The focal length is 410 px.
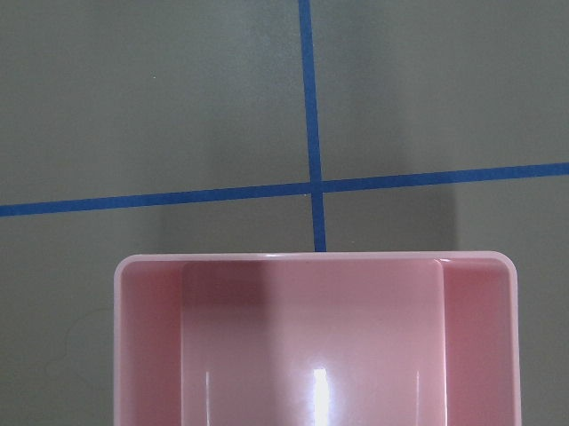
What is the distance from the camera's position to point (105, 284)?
36.6 cm

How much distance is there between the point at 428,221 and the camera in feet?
1.151

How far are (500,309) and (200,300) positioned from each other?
23.2 cm

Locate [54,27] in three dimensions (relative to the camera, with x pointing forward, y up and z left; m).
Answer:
(0.376, 0.170, 0.212)

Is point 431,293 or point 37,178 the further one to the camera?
point 37,178

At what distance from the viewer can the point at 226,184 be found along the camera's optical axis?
14.27 inches

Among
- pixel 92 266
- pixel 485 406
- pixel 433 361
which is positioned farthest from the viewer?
pixel 92 266

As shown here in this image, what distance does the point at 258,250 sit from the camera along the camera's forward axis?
0.359m

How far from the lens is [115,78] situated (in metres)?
0.371

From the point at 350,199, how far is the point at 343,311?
0.315ft

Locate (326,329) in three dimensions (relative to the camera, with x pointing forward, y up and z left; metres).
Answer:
(0.350, -0.101, -0.035)

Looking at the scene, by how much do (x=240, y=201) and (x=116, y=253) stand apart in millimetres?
121

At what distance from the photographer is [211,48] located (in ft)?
1.202

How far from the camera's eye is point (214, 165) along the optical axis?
363 mm

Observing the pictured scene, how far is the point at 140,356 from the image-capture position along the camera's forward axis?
28.3 cm

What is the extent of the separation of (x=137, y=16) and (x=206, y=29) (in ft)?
0.214

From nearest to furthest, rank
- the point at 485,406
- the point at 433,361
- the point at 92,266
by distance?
the point at 485,406, the point at 433,361, the point at 92,266

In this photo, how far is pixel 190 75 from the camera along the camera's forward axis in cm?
36.7

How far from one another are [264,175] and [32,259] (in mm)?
224

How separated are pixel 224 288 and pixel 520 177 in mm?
270

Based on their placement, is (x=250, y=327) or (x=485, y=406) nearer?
(x=485, y=406)

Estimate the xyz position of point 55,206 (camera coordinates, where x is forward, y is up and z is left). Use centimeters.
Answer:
(37.1, 0.5, 20.8)
